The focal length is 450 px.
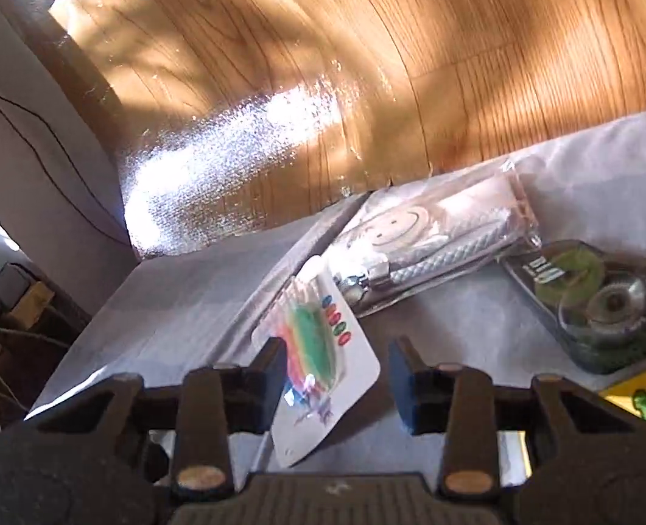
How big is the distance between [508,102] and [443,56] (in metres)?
0.060

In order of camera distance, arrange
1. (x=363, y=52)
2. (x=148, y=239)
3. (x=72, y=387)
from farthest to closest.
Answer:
(x=148, y=239)
(x=72, y=387)
(x=363, y=52)

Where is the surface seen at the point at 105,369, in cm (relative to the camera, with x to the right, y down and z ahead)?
(-18.0, 9.1, 33.9)

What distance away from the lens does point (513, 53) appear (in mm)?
267

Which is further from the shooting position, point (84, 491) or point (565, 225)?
point (565, 225)

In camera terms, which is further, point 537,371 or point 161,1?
point 161,1

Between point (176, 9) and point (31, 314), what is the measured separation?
0.499m

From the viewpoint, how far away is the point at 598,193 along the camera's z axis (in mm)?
186

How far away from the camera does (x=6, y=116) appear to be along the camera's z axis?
55.3 cm

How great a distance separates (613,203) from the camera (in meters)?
0.175

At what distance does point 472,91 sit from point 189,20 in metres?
0.258

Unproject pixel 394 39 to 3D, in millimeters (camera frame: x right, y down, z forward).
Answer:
(52, -164, 303)

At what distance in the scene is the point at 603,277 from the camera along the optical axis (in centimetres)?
13.9

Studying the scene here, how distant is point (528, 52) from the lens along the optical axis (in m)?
0.261

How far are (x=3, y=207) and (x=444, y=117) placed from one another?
2.071 ft

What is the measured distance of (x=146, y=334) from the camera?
34.7cm

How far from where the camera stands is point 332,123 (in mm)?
355

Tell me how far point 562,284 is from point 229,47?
342 mm

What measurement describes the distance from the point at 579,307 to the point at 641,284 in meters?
0.025

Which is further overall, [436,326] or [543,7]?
[543,7]

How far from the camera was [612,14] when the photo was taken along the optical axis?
0.218 m

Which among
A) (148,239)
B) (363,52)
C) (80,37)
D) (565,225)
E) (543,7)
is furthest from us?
(148,239)

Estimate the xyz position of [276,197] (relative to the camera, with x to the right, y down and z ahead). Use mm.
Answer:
(-41, -57, 392)
